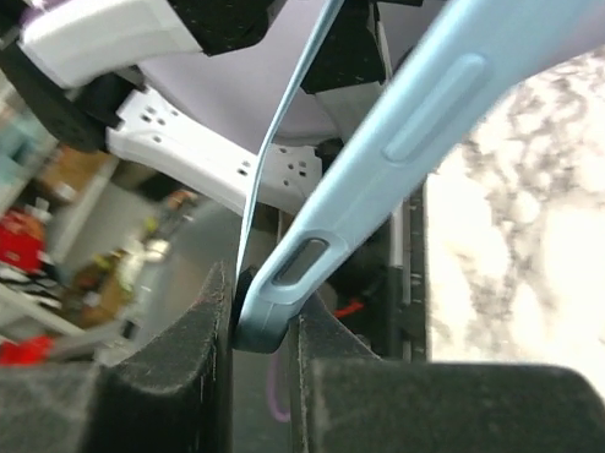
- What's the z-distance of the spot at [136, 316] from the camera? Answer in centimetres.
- about 86.3 cm
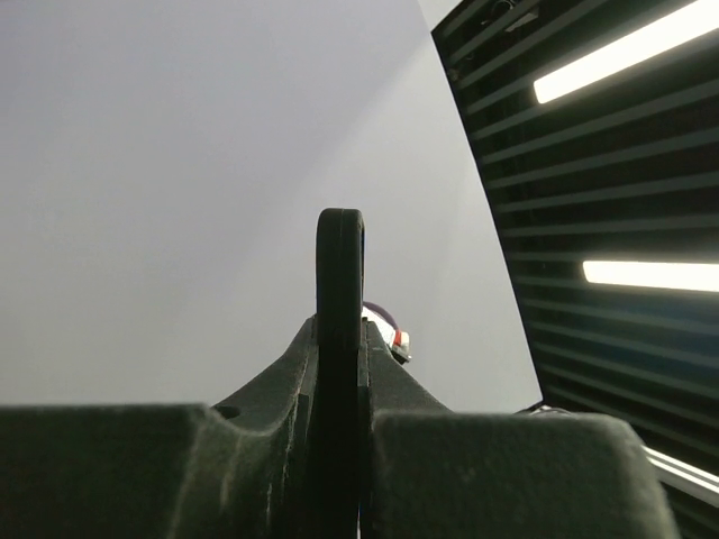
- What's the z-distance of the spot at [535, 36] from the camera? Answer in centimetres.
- about 205.6 cm
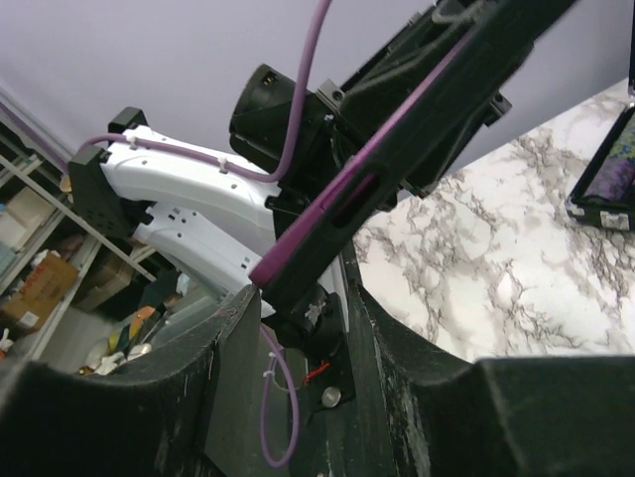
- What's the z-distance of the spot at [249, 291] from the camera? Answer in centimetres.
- about 13.6 cm
